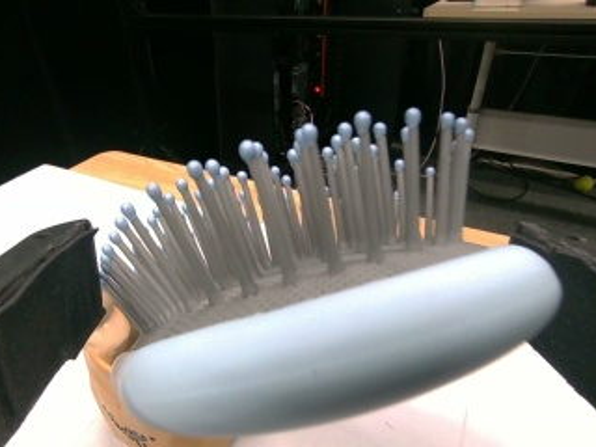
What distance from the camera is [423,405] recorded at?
22.9 centimetres

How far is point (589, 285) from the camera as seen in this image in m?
0.07

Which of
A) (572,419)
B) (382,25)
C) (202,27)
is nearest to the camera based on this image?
(572,419)

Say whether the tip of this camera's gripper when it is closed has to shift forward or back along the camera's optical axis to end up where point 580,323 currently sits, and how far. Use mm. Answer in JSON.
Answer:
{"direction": "back", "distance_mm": 37}

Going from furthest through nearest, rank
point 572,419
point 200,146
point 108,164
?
1. point 200,146
2. point 108,164
3. point 572,419

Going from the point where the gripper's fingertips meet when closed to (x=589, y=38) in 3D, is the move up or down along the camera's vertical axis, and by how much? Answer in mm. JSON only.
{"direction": "up", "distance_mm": 351}

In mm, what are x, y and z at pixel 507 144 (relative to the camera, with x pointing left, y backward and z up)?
(-740, -1500, 282)

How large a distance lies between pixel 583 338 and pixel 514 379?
0.645 ft

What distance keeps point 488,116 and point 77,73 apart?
4.552 ft

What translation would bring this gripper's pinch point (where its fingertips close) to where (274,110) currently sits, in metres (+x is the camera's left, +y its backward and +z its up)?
(0.093, -1.480, 0.450)

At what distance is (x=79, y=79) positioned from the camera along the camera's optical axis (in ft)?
4.04

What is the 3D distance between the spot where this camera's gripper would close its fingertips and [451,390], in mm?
176

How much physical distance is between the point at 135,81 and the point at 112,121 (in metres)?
0.18

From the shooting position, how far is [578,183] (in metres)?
1.73

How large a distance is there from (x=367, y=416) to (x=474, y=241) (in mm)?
215

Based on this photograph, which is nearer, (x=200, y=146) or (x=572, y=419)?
(x=572, y=419)

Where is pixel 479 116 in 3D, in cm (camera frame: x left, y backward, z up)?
(-63.1, -146.9, 37.5)

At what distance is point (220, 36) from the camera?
1.33 m

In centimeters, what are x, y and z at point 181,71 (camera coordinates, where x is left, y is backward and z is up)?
(39.4, -133.5, 51.3)

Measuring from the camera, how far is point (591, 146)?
1.40 metres

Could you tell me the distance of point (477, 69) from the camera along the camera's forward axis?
1.39 meters

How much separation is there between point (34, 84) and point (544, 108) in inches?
63.28

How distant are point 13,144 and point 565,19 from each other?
1.36 metres

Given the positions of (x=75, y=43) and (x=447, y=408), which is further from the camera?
(x=75, y=43)

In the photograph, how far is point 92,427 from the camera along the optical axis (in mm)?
215

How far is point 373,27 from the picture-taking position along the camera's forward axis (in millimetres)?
938

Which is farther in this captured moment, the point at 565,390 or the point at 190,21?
the point at 190,21
